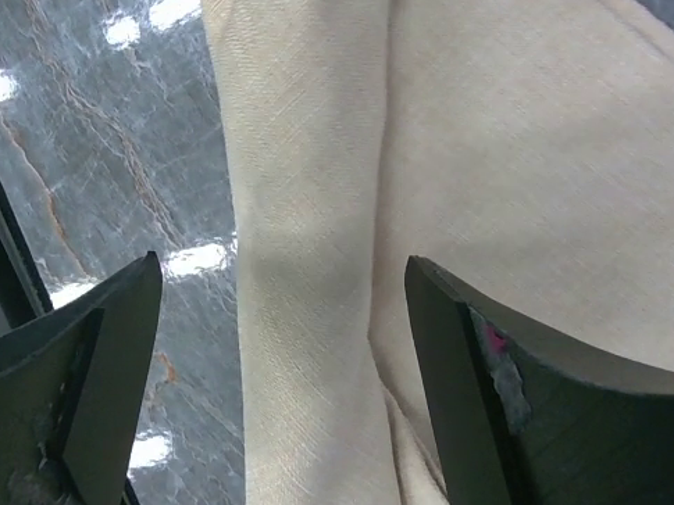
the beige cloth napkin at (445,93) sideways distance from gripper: Right 0.05 metres
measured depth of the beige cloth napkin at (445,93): 0.18 metres
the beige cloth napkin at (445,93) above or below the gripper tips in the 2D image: Above
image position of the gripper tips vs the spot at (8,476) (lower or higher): Higher
